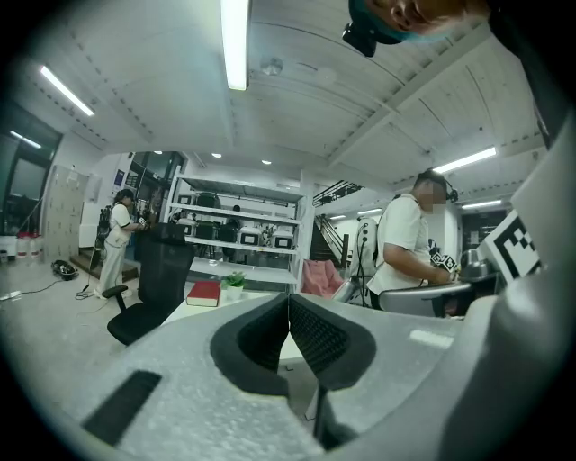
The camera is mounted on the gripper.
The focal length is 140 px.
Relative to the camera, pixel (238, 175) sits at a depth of 6.38 meters.
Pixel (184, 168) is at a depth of 5.58 meters.
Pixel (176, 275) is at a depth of 0.88 meters.
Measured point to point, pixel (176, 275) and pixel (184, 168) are 7.25 meters apart.
